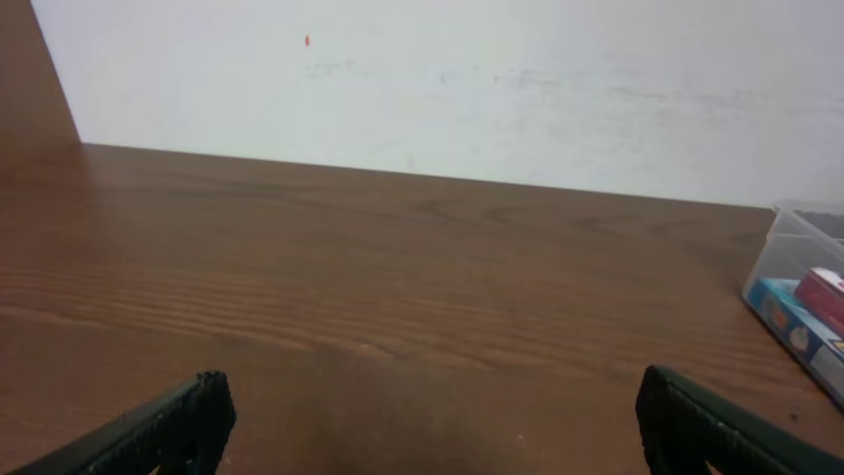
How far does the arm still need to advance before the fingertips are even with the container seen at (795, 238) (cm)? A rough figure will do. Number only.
25
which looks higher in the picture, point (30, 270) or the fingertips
point (30, 270)
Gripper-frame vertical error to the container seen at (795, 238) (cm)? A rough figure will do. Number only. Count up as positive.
-8
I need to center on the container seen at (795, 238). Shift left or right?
right
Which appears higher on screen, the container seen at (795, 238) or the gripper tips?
the container seen at (795, 238)
